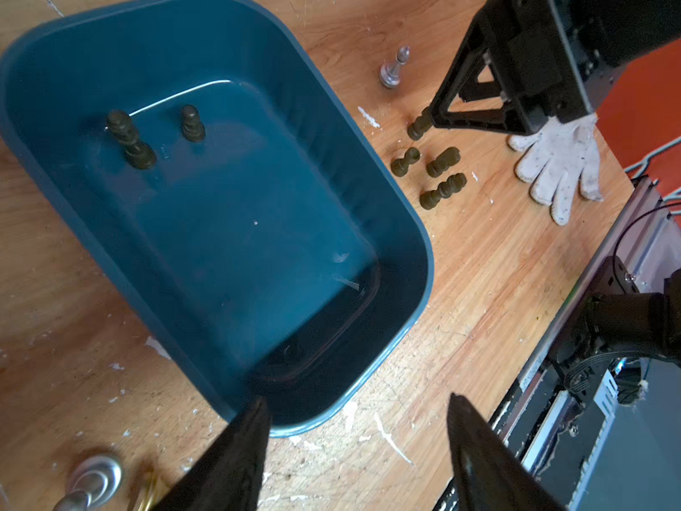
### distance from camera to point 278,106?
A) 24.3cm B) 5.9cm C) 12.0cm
A) 24.3cm

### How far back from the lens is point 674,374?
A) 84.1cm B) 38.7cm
B) 38.7cm

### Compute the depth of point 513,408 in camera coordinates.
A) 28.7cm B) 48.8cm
A) 28.7cm

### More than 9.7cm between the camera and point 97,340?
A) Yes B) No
A) Yes

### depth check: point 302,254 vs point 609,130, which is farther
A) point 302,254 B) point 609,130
B) point 609,130

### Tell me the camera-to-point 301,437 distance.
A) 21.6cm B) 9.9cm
A) 21.6cm

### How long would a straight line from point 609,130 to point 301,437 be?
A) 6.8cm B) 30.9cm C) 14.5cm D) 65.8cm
D) 65.8cm

